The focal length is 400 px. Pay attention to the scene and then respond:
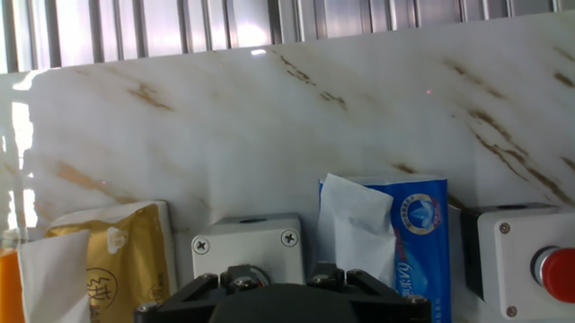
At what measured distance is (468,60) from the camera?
0.351 m

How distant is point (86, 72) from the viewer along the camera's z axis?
14.30 inches

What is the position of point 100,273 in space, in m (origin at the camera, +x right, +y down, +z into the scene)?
(-0.137, 0.083, 0.295)

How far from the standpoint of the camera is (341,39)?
0.355 m

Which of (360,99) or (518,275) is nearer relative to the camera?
(518,275)

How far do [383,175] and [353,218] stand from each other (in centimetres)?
7.4

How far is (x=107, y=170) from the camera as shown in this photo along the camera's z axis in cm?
36.2

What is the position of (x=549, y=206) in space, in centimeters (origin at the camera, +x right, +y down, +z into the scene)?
(21.0, 4.0, 33.1)

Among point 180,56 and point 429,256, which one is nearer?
point 429,256

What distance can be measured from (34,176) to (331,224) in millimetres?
268

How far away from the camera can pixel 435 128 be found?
0.352m

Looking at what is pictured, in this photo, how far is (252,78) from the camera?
0.358 m

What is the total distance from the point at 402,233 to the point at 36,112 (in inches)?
13.01

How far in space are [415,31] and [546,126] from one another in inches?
5.43

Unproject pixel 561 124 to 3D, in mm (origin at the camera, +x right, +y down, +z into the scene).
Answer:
(232, -29, 348)

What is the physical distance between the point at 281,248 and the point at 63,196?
0.217 meters

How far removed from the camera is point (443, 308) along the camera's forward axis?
30.6cm

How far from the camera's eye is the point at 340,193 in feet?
1.005

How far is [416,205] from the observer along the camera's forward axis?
304mm

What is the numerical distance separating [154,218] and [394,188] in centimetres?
18.9

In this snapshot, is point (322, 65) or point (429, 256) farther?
point (322, 65)
